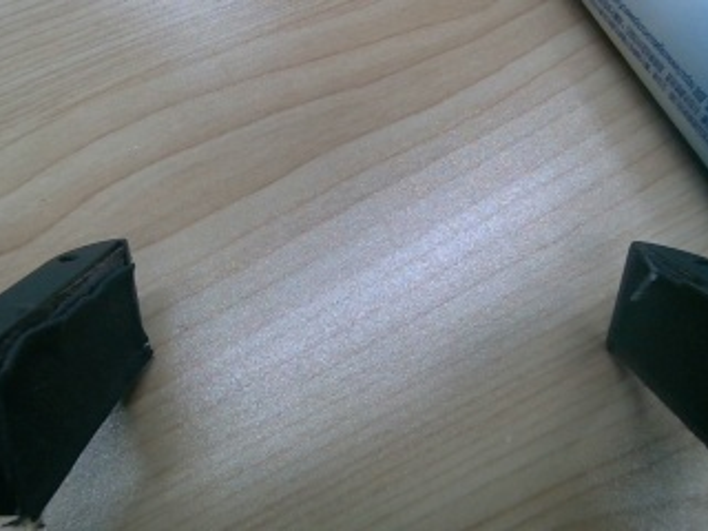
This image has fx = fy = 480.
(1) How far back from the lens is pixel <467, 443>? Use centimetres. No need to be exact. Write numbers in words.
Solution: nine centimetres
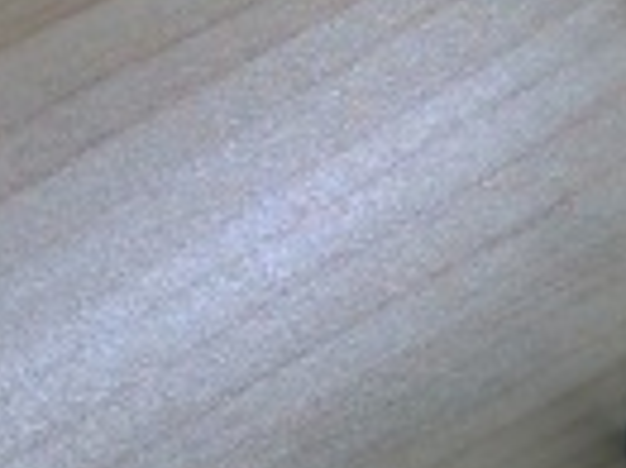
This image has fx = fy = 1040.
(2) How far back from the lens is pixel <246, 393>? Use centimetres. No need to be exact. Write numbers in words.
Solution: ten centimetres
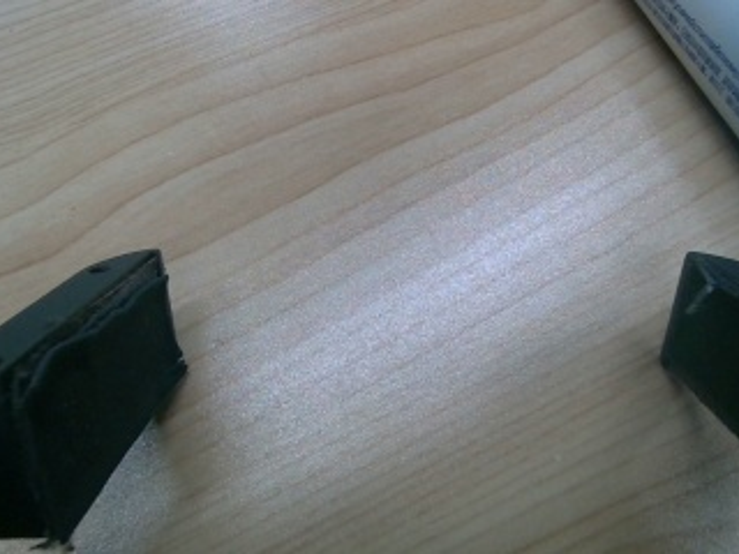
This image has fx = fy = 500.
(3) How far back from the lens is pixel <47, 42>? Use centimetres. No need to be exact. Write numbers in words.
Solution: thirteen centimetres
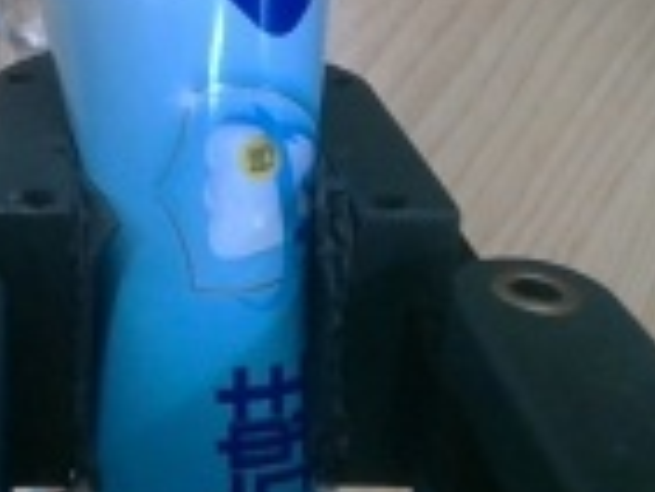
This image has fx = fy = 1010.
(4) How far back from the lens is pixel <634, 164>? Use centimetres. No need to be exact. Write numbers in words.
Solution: thirty-two centimetres
